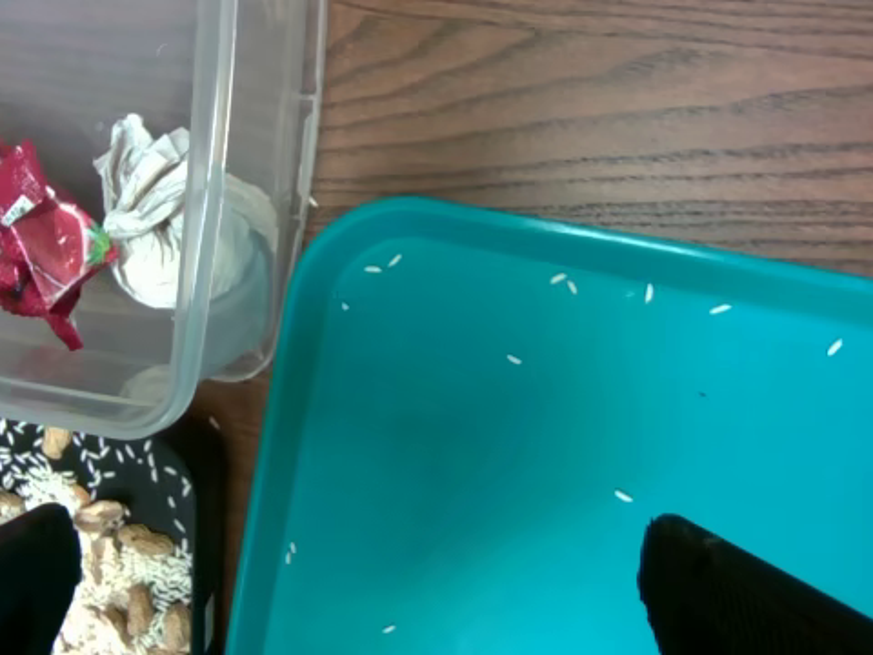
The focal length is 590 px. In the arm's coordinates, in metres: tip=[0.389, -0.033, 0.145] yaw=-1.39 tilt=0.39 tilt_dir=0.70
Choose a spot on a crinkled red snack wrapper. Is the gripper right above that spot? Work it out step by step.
Crinkled red snack wrapper: at (55, 246)
Going straight down, the gripper lands at: (431, 370)
Gap right in the image ≈ -0.128 m
Gap up in the image ≈ 0.048 m
Image right, in the arm's axes = (cos(yaw), sin(yaw)) = (cos(-1.39), sin(-1.39)) = (0.180, -0.984)
Image up, in the arm's axes = (-sin(yaw), cos(yaw)) = (0.984, 0.180)
Move = gap right × image right + gap up × image up = -0.128 × (0.180, -0.984) + 0.048 × (0.984, 0.180) = (0.024, 0.135) m
New position = tip + move = (0.389, -0.033) + (0.024, 0.135) = (0.413, 0.102) m
Distance to move = √(0.024² + 0.135²) = 0.137 m
Lined up (within 0.02 m)? 0.137 ≥ 0.02, so no
